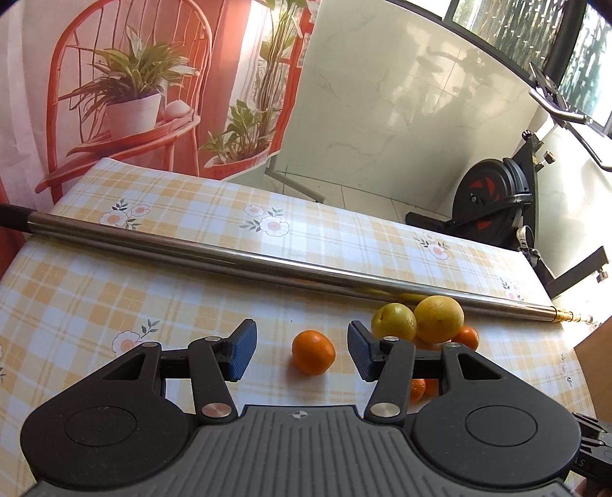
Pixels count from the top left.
[request] If I want a cropped picture showing the exercise bike @ (493, 195) without the lone mandarin @ (313, 352), should I cut from the right or left side?
[reply] left
[request] Seen by the camera, which item is not farther right, the exercise bike @ (493, 195) or the lone mandarin @ (313, 352)?
[reply] the lone mandarin
[request] If the long steel pole @ (229, 259) and the exercise bike @ (493, 195) swapped places, would the long steel pole @ (229, 259) look bigger to the camera afterward?
[reply] no
